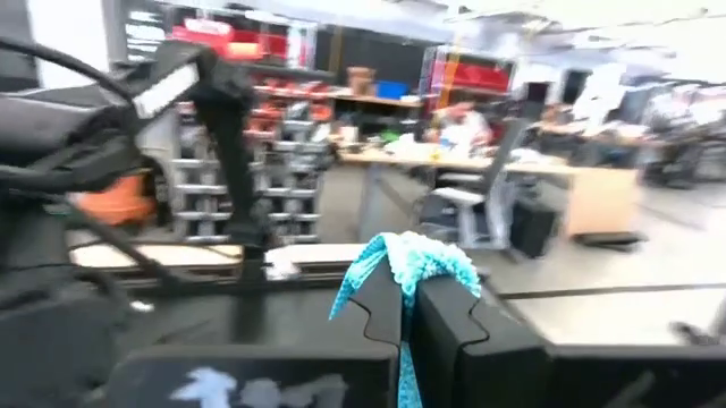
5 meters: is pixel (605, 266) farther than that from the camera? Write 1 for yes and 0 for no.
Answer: 0
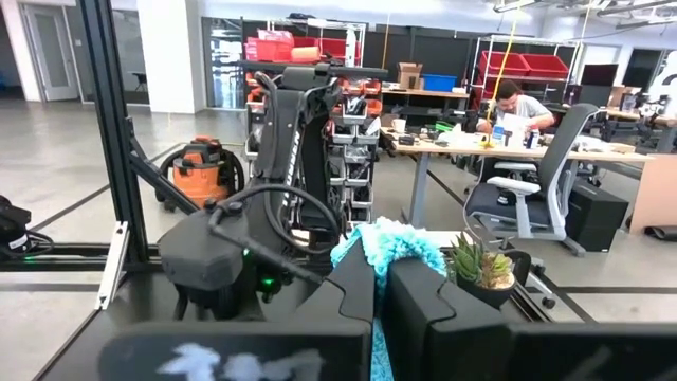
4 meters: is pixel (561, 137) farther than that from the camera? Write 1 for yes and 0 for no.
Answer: 0
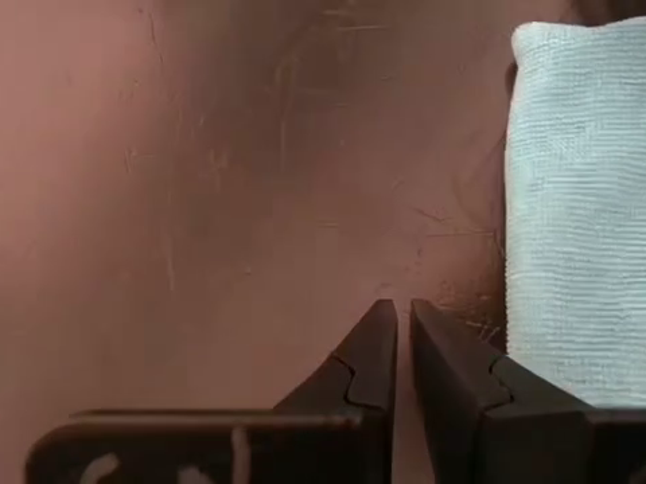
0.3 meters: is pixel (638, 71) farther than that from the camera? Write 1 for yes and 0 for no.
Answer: 0
